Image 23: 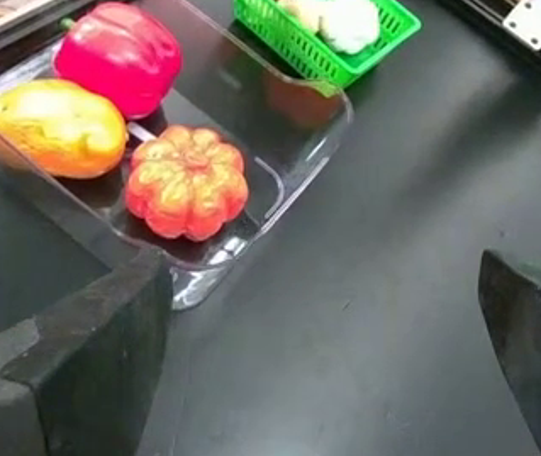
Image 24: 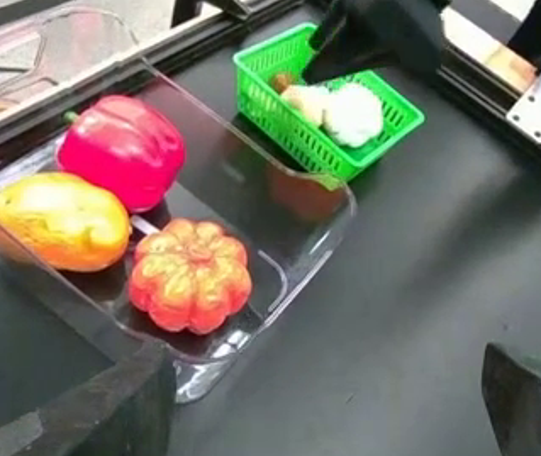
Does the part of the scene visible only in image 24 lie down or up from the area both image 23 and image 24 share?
Up

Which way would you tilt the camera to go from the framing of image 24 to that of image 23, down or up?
Down

